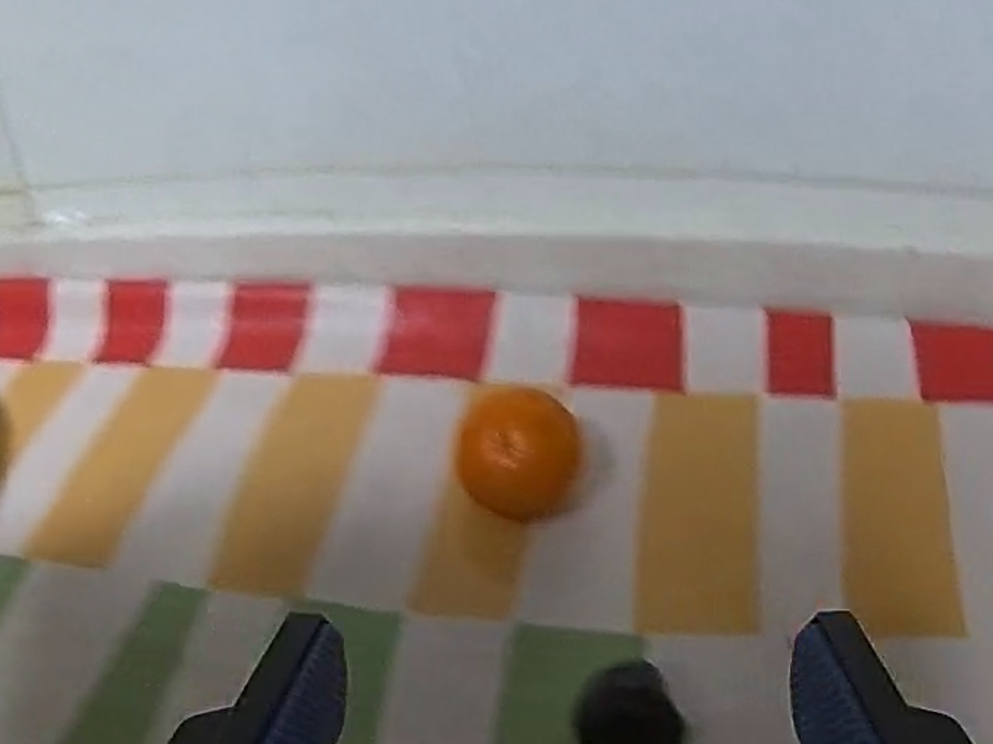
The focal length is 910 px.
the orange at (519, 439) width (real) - 3.9cm
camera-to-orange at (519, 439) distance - 27.1cm
